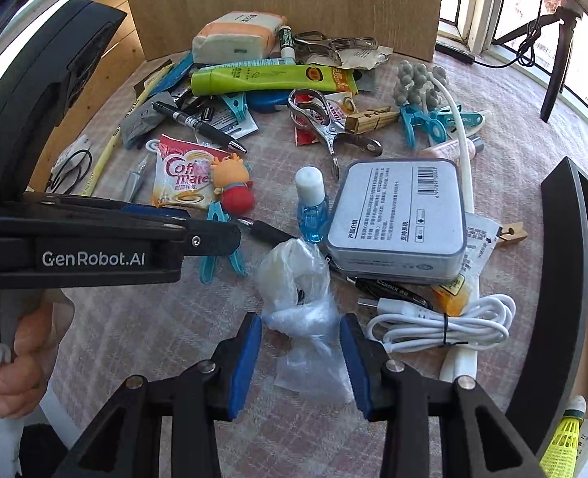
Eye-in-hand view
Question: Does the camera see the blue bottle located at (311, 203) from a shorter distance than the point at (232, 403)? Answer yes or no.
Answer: no

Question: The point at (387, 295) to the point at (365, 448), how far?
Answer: 93 mm

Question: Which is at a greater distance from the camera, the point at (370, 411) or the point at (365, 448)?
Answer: the point at (365, 448)

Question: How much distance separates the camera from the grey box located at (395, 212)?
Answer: 110 mm

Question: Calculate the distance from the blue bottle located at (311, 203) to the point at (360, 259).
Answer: 35 mm

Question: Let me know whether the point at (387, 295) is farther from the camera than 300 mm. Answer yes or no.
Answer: no

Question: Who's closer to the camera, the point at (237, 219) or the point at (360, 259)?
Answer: the point at (360, 259)

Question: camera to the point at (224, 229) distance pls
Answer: 128 mm

